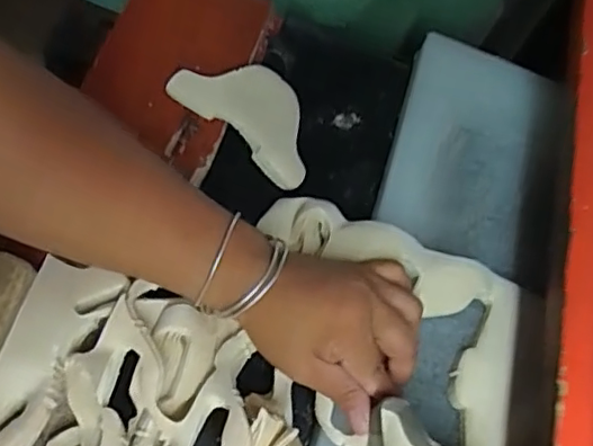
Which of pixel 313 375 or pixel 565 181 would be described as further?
pixel 565 181

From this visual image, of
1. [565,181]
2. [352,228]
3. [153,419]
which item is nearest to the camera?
[153,419]

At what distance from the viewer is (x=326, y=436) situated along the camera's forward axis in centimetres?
41.1

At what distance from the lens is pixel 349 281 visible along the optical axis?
40.7 cm

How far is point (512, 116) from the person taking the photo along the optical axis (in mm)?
557

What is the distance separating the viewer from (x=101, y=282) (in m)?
0.421

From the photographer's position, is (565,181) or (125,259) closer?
(125,259)

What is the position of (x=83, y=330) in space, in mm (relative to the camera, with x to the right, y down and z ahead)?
(-128, 65, 408)

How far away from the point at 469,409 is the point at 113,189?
268 millimetres

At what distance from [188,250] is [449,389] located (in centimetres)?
20.1

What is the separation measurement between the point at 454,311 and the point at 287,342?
0.447 feet

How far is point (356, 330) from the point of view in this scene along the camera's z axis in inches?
15.46

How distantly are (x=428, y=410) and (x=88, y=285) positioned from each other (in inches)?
9.35

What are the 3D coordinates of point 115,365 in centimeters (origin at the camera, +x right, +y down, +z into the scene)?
(-10.9, 8.6, 40.4)

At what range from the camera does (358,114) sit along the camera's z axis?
57.0 cm

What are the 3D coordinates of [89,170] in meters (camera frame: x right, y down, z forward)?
(-0.112, -0.029, 0.366)

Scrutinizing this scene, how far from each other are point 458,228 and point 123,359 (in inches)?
10.40

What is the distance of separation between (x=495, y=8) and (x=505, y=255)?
27.8cm

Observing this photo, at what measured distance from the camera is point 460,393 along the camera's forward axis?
0.434 metres

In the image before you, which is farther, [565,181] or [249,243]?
[565,181]

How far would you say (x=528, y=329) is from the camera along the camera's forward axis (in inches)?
18.56

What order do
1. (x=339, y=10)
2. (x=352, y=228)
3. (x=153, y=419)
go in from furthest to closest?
(x=339, y=10), (x=352, y=228), (x=153, y=419)

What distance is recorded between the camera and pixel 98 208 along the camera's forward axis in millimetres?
371
